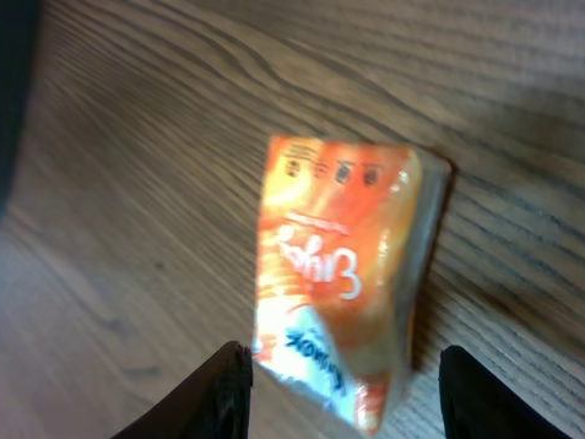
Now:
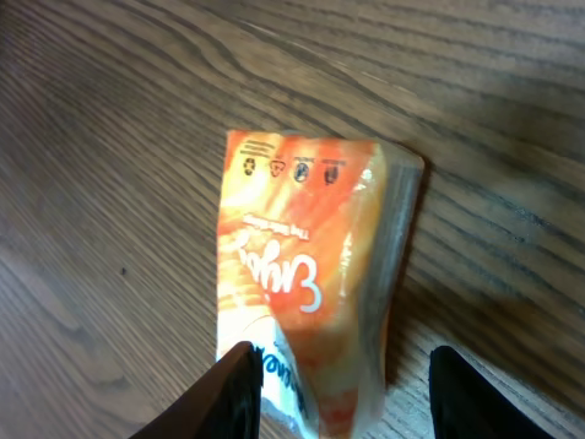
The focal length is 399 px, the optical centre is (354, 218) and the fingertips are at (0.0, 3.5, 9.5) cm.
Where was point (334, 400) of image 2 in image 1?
[371, 378]
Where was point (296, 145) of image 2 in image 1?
[337, 150]
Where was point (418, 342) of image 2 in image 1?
[442, 332]
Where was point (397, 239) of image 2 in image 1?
[426, 236]
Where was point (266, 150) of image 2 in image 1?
[309, 154]
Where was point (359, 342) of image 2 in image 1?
[393, 327]
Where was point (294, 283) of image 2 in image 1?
[335, 274]
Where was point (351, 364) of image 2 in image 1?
[386, 346]
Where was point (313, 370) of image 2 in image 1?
[351, 352]
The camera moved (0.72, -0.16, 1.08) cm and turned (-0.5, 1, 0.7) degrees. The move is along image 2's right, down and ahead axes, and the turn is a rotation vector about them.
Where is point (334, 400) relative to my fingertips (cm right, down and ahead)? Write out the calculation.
In image 1: (371, 378)
Lens distortion: small
Corrected for the turn = (371, 378) rotated by (0.5, -1, -0.7) degrees = (366, 374)
Parallax in x = 366 - 334 = 32 px
Pixels from centre = 366 - 354 = 12 px
Depth = (focal length * move right - pixels from centre * move ahead) / parallax = (399 * 0.72 - 12 * 1.08) / 32 = (287.28 - 12.96) / 32 = 274.32 / 32 = 8.6 cm
Right of the camera = (x - centre x) * depth / focal length = (334 - 354) * 8.6 / 399 = -0.4 cm
Down from the camera = (y - centre y) * depth / focal length = (400 - 218) * 8.6 / 399 = 3.9 cm
From the fingertips = (right, down, depth) - fingertips = (-0.4, 3.9, 8.6) - (0.0, 3.5, 9.5) = (-0.4, 0.4, -0.9) cm
Is that point where the fingertips would close? yes
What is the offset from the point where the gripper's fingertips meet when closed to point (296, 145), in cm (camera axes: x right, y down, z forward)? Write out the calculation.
In image 1: (337, 150)
Lens distortion: small
Corrected for the turn = (337, 150) rotated by (0.5, -1, -0.7) degrees = (329, 147)
Parallax in x = 329 - 296 = 33 px
Pixels from centre = 329 - 354 = -25 px
Depth = (focal length * move right - pixels from centre * move ahead) / parallax = (399 * 0.72 - (-25) * 1.08) / 33 = (287.28 - (-27)) / 33 = 314.28 / 33 = 9.5 cm
Right of the camera = (x - centre x) * depth / focal length = (296 - 354) * 9.5 / 399 = -1.4 cm
Down from the camera = (y - centre y) * depth / focal length = (145 - 218) * 9.5 / 399 = -1.7 cm
From the fingertips = (right, down, depth) - fingertips = (-1.4, -1.7, 9.5) - (0.0, 3.5, 9.5) = (-1.4, -5.2, 0.0) cm
Is that point where the fingertips would close? no
